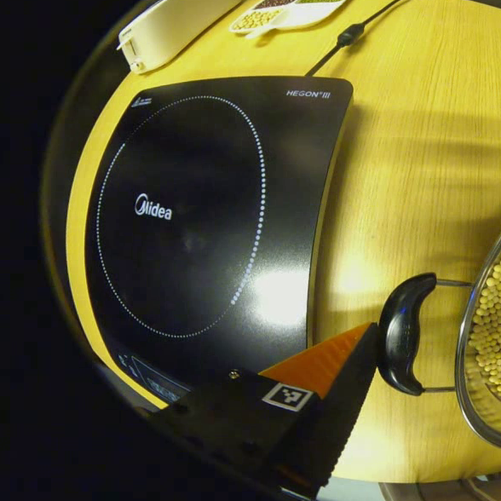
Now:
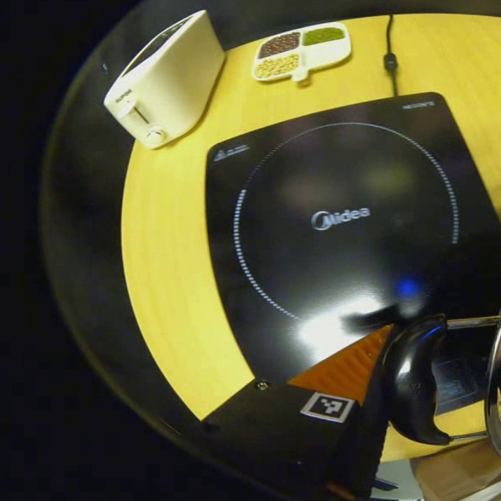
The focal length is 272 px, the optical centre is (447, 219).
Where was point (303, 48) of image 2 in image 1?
[293, 5]
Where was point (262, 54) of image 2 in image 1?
[260, 5]
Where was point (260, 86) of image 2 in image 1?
[232, 37]
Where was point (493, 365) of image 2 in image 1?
on the gripper
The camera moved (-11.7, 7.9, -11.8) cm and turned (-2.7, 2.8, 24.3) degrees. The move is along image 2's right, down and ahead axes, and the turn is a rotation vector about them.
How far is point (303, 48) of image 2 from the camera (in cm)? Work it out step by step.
Same point in image 1: (293, 5)
Lens distortion: too large to triangulate
Depth by eye ≈ 29.9 cm
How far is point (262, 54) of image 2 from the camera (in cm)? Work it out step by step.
Same point in image 1: (260, 5)
Lens distortion: too large to triangulate
Depth by eye ≈ 27.9 cm
